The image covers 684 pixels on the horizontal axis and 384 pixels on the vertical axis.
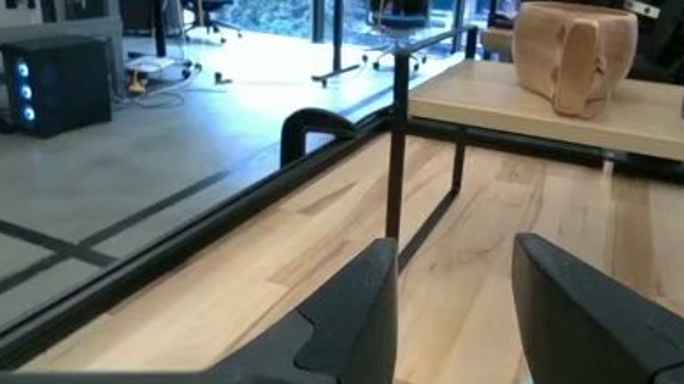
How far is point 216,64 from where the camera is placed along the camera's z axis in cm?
457.5

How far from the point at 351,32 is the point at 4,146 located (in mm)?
2652

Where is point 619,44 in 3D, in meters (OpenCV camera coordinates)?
(0.204, -0.108, 0.392)

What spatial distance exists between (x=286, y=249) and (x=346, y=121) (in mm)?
268

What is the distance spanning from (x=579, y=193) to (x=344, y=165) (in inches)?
10.89

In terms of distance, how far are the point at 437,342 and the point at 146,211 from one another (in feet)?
7.016

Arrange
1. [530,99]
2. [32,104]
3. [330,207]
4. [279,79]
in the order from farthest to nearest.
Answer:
[279,79]
[32,104]
[330,207]
[530,99]

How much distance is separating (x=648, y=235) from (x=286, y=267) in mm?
351

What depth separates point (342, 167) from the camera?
2.233 ft

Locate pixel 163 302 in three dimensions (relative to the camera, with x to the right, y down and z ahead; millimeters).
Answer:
(-125, 78, 422)

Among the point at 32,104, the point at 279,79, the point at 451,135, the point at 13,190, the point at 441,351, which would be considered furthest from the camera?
the point at 279,79

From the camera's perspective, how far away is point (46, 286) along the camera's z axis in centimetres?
186.4

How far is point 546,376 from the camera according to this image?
0.087 m

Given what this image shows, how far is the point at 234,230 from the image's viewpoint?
52.7cm

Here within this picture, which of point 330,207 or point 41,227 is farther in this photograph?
point 41,227

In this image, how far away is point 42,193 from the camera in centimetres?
248.6

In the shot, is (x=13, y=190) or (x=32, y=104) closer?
(x=13, y=190)

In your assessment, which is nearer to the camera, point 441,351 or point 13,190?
point 441,351

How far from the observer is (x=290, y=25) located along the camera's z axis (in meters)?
4.825

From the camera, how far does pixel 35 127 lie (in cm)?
307.0

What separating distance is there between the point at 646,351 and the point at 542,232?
505 mm

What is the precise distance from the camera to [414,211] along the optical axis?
1.871 feet

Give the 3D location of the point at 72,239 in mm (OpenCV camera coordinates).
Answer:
(-950, 165, 2134)
